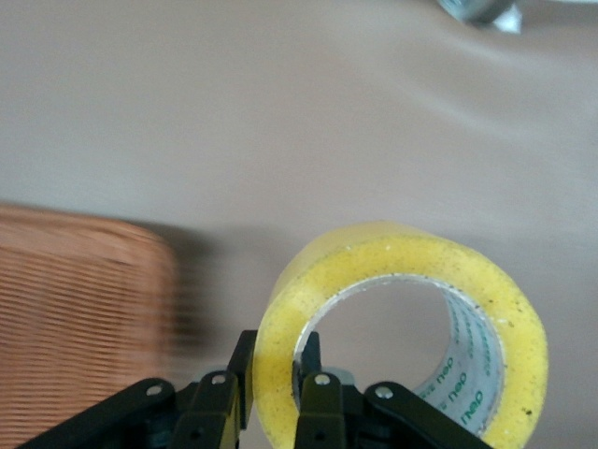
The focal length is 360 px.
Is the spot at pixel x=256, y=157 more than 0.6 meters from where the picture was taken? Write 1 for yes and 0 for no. 0
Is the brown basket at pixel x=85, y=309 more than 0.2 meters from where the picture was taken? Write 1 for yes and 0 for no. 1
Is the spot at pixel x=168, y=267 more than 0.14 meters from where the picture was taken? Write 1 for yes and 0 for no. 1
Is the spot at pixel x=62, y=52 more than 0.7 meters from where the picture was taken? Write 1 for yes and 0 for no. 0
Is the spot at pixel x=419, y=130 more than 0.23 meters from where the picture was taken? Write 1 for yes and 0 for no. 1
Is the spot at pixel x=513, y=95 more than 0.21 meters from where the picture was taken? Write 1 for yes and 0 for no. 1
